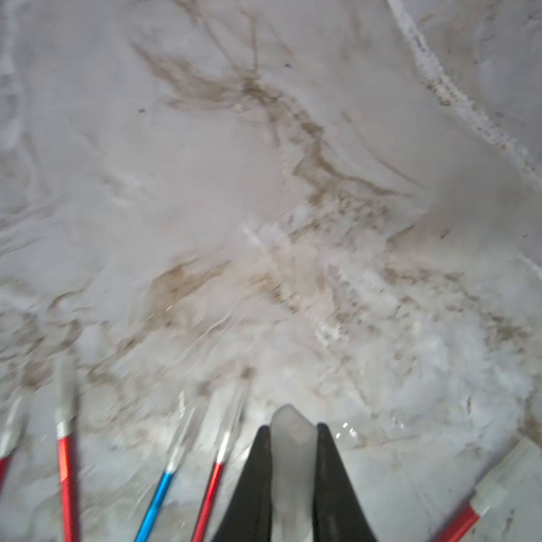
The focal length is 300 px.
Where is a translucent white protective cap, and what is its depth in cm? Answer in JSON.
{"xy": [497, 482], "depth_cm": 16.7}
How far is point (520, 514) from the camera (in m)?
0.174
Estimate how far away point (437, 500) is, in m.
0.180
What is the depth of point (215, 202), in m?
0.193
